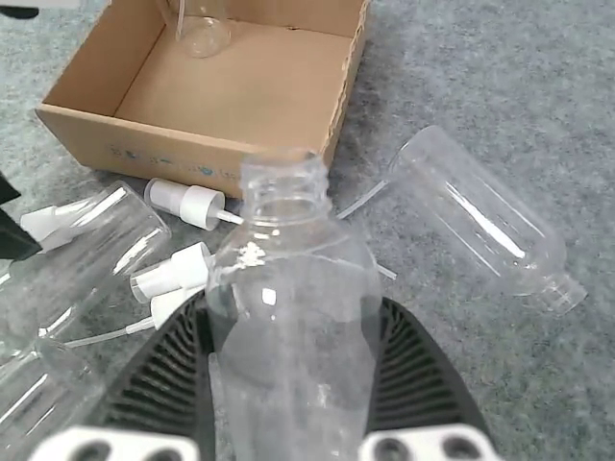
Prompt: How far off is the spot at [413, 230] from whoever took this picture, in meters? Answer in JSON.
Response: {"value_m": 0.257}

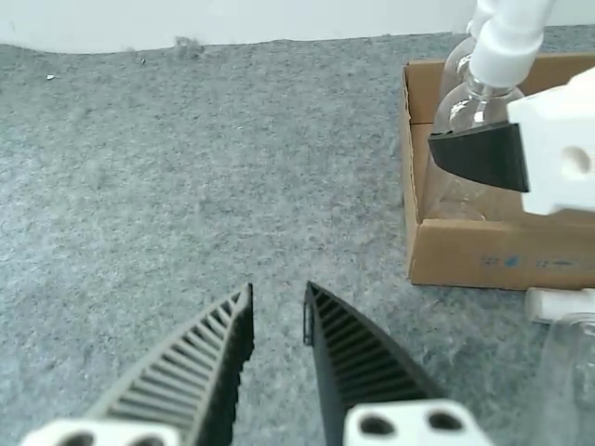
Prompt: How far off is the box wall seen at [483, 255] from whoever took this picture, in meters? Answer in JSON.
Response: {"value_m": 0.210}

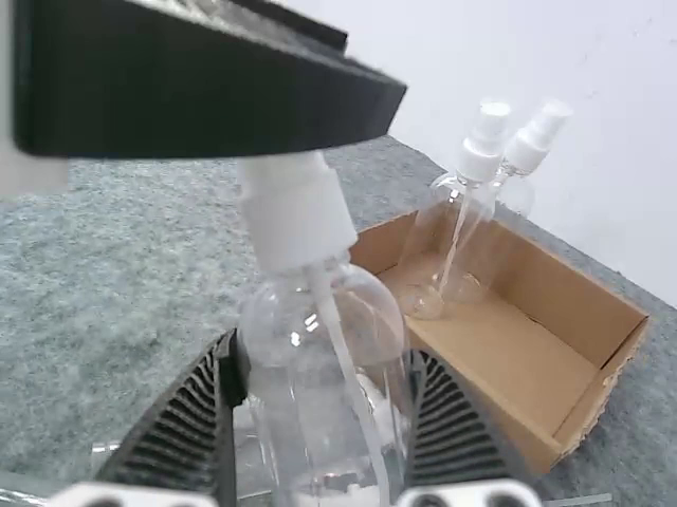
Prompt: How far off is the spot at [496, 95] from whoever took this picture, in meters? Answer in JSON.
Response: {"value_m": 0.484}

